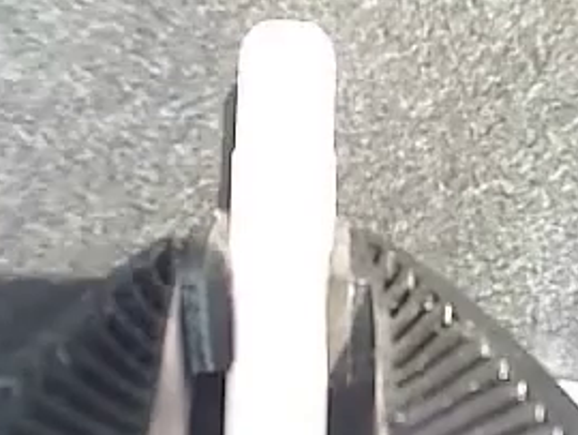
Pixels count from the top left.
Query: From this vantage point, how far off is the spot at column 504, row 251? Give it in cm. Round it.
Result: about 15cm
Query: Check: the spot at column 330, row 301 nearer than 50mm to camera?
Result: no
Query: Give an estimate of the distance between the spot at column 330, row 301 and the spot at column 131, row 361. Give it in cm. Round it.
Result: about 3cm
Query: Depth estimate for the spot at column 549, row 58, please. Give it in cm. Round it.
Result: about 15cm
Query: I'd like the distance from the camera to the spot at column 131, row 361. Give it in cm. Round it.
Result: about 11cm
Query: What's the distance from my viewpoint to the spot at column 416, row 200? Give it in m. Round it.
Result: about 0.15m
